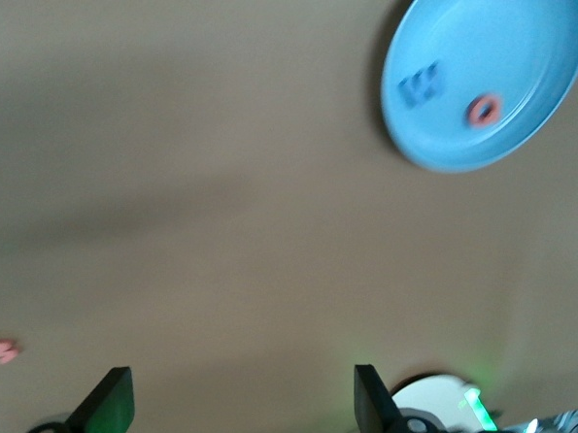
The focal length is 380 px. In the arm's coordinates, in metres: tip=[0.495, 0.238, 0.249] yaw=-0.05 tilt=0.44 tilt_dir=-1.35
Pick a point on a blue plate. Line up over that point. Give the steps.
Blue plate: pixel (479, 72)
Spot straight below the gripper: (223, 166)
Gap right in the picture: about 0.254 m
Gap up in the picture: about 0.084 m
Picture right, in the arm's axes = (cos(yaw), sin(yaw)) = (cos(-0.05), sin(-0.05)) = (0.999, -0.050)
Picture up, in the arm's axes = (-sin(yaw), cos(yaw)) = (0.050, 0.999)
Move = gap right * picture right + gap up * picture up = 0.254 * (0.999, -0.050) + 0.084 * (0.050, 0.999) = (0.258, 0.071) m
Goal = tip + move = (0.495, 0.238) + (0.258, 0.071) = (0.753, 0.309) m
Length of the move = sqrt(0.258^2 + 0.071^2) = 0.268 m
Lined up already (within 0.02 m)? 0.268 >= 0.02, so no
